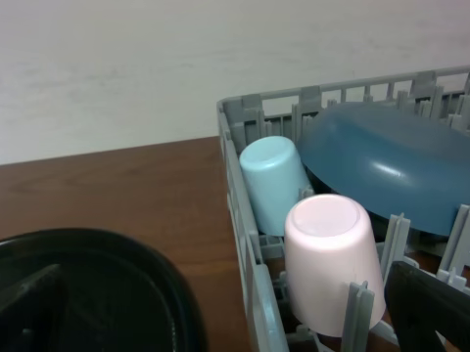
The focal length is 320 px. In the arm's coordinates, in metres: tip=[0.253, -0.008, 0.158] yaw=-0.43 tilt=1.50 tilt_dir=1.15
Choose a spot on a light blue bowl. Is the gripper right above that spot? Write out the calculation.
Light blue bowl: at (399, 162)
Going straight down, the gripper lands: below the image
Offset right in the image ≈ 0.135 m
Offset up in the image ≈ 0.164 m
Image right, in the arm's axes = (cos(yaw), sin(yaw)) = (cos(-0.43), sin(-0.43)) = (0.909, -0.417)
Image up, in the arm's axes = (-sin(yaw), cos(yaw)) = (0.417, 0.909)
Move = offset right × image right + offset up × image up = 0.135 × (0.909, -0.417) + 0.164 × (0.417, 0.909) = (0.191, 0.093) m
New position = tip + move = (0.253, -0.008) + (0.191, 0.093) = (0.444, 0.085) m
Distance to move = √(0.191² + 0.093²) = 0.212 m
Lined up (within 0.02 m)? 0.212 ≥ 0.02, so no
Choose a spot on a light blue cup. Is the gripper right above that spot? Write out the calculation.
Light blue cup: at (273, 172)
Going straight down, the gripper lands: below the image
Offset right in the image ≈ 0.035 m
Offset up in the image ≈ 0.194 m
Image right, in the arm's axes = (cos(yaw), sin(yaw)) = (cos(-0.43), sin(-0.43)) = (0.909, -0.417)
Image up, in the arm's axes = (-sin(yaw), cos(yaw)) = (0.417, 0.909)
Move = offset right × image right + offset up × image up = 0.035 × (0.909, -0.417) + 0.194 × (0.417, 0.909) = (0.113, 0.162) m
New position = tip + move = (0.253, -0.008) + (0.113, 0.162) = (0.366, 0.154) m
Distance to move = √(0.113² + 0.162²) = 0.198 m
Lined up (within 0.02 m)? 0.198 ≥ 0.02, so no
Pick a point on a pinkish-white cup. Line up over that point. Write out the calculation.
Pinkish-white cup: at (332, 259)
Going straight down, the gripper lands: below the image
Offset right in the image ≈ 0.057 m
Offset up in the image ≈ 0.082 m
Image right, in the arm's axes = (cos(yaw), sin(yaw)) = (cos(-0.43), sin(-0.43)) = (0.909, -0.417)
Image up, in the arm's axes = (-sin(yaw), cos(yaw)) = (0.417, 0.909)
Move = offset right × image right + offset up × image up = 0.057 × (0.909, -0.417) + 0.082 × (0.417, 0.909) = (0.086, 0.051) m
New position = tip + move = (0.253, -0.008) + (0.086, 0.051) = (0.339, 0.043) m
Distance to move = √(0.086² + 0.051²) = 0.100 m
Lined up before the move (within 0.02 m)? 0.100 ≥ 0.02, so no
